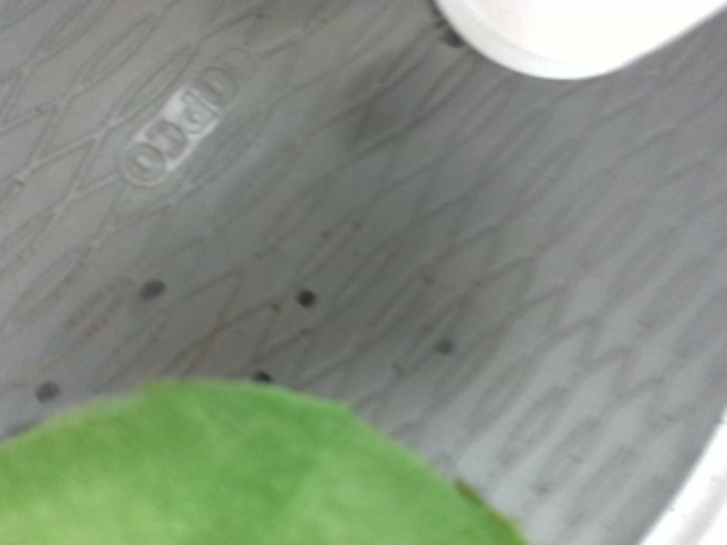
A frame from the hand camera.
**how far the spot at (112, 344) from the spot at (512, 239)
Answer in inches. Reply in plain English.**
3.4 in

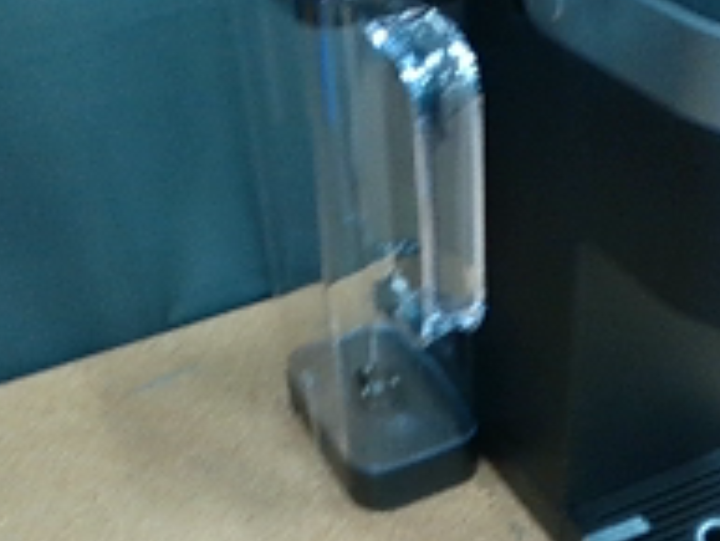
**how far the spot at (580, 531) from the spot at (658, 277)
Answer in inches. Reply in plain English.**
7.0 in

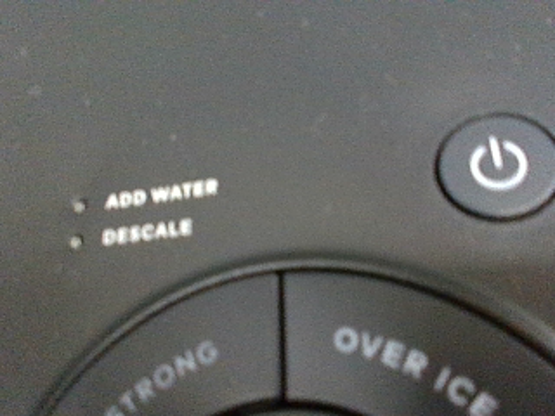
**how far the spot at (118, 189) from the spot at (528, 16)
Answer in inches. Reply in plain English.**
2.1 in

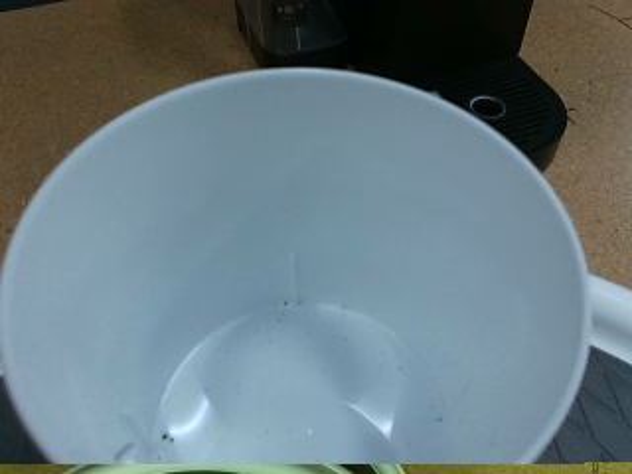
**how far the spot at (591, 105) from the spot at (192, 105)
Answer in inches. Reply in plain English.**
19.3 in

